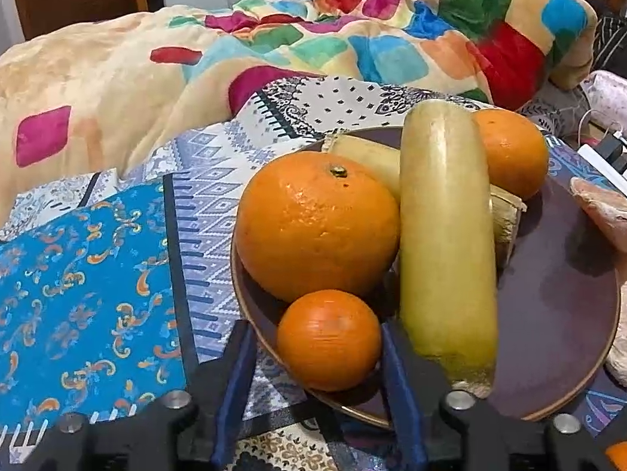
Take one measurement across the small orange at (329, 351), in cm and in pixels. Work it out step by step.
Actual size ≈ 3.4 cm
Opposite edges: (329, 289), (329, 392)
Apparent size = 392 − 289 = 103 px
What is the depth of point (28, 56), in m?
0.434
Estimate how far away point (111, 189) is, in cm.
33.8
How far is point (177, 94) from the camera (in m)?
0.421
